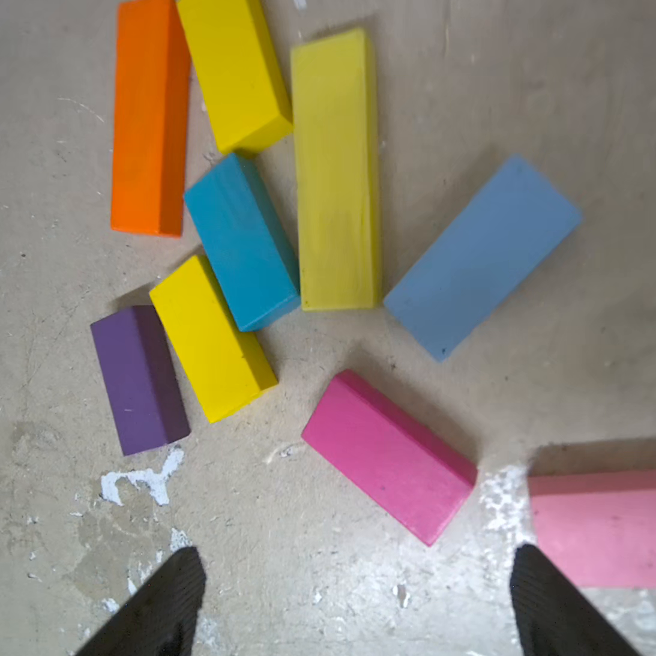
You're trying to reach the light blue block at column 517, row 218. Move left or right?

Right, I think.

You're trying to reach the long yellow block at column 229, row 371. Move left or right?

Left, I think.

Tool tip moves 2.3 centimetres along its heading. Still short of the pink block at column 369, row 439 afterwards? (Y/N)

Y.

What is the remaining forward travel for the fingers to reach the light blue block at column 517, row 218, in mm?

66 millimetres ahead.

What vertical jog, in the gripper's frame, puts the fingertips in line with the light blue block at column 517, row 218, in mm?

Shift 63 millimetres up.

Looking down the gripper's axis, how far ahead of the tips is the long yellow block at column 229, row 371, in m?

Estimated 0.079 metres.

